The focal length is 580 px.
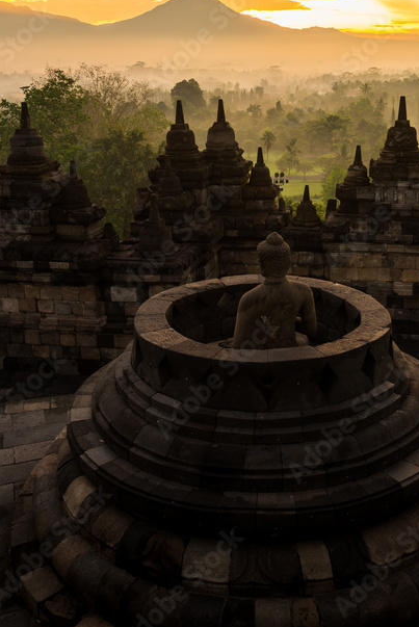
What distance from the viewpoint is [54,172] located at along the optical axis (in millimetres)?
11792

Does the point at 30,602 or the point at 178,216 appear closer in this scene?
the point at 30,602

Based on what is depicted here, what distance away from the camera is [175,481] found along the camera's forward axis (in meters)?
5.37

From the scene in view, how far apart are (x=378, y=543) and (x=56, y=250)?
317 inches

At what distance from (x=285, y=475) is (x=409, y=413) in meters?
1.56

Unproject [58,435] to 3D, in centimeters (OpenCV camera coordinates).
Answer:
(-189, 151, 777)

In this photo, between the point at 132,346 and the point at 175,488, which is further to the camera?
the point at 132,346

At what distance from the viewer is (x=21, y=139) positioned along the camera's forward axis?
36.9 feet

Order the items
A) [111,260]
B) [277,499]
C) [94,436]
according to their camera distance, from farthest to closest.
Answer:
[111,260] → [94,436] → [277,499]

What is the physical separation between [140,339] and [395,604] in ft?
11.0

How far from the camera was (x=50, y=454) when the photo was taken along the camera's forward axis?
7081 millimetres

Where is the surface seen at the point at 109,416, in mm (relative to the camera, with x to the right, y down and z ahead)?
(-1000, 1025, 6143)

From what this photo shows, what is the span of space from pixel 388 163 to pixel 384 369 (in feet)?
24.0

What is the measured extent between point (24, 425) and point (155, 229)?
4.18 meters

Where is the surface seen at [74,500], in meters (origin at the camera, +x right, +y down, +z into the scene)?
(-1.27, 1.76, 5.90)

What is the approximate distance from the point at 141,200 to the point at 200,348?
8019 millimetres

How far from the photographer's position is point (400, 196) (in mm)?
11990

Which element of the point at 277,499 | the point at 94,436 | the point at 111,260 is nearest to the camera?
the point at 277,499

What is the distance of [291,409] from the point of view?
539cm

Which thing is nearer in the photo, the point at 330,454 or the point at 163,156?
the point at 330,454

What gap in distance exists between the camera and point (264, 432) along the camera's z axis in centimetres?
528

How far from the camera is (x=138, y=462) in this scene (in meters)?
5.61

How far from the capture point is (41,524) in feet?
19.9
